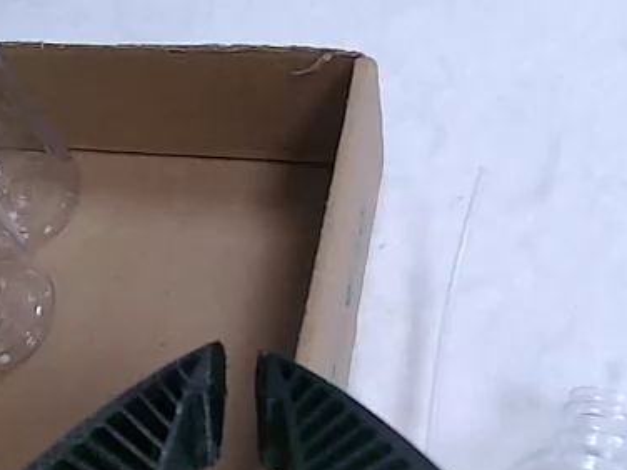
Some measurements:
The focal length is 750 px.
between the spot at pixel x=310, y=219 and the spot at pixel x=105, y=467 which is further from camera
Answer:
The spot at pixel x=310, y=219
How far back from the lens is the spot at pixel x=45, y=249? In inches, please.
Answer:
12.0 inches
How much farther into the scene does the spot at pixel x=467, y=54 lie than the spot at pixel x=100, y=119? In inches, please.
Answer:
1.8 inches
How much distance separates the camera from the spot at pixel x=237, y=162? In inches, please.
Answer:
12.3 inches
